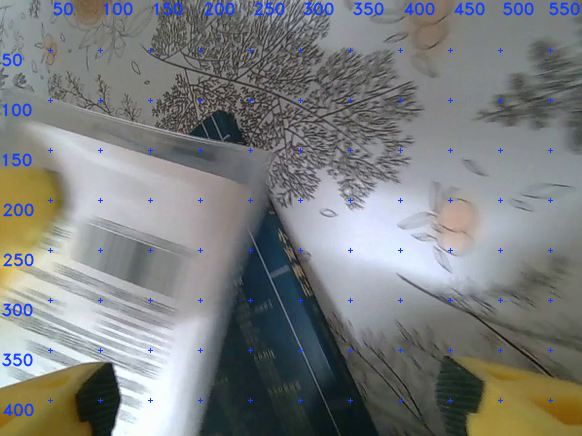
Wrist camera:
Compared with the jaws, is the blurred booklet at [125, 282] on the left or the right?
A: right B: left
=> B
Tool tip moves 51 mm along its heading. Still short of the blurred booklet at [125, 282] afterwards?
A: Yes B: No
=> B
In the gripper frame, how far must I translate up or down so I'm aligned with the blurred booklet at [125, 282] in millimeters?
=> 13 mm up
